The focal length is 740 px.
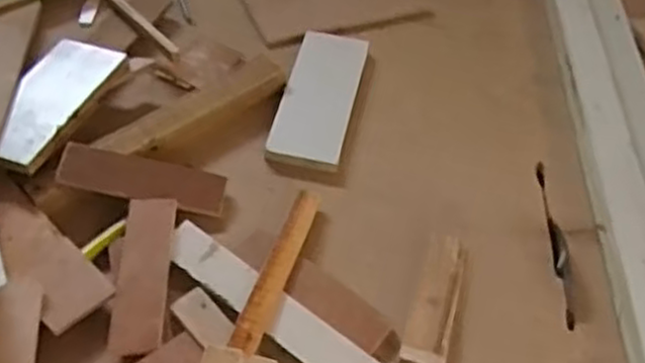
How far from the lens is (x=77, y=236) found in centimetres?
84.2

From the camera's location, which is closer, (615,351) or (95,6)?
(615,351)

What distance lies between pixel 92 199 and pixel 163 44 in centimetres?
26.7

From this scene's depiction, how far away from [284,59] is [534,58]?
37.6 centimetres

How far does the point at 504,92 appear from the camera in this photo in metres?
1.080

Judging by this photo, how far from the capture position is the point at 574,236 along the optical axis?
90.6 centimetres

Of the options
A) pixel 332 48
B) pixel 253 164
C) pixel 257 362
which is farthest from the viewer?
pixel 332 48

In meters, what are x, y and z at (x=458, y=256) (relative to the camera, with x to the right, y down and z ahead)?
(0.157, 0.087, 0.864)

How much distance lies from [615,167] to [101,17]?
729mm

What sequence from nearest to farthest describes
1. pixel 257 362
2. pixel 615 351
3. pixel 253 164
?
pixel 257 362 → pixel 615 351 → pixel 253 164

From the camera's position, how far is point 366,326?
0.798 m

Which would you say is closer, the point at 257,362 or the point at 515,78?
the point at 257,362

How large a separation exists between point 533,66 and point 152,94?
55.8cm

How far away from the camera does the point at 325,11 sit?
3.817ft

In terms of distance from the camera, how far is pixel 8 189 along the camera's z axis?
2.762 ft

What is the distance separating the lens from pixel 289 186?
35.79 inches

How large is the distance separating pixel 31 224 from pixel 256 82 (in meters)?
0.345

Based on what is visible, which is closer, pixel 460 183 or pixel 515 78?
pixel 460 183

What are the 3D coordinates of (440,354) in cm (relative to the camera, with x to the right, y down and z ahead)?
(12.3, 18.0, 77.8)

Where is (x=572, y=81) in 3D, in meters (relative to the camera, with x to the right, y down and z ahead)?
(0.362, -0.145, 1.085)

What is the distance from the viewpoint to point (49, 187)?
0.856 m

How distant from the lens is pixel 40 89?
0.930 metres

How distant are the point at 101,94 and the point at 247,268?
0.316m
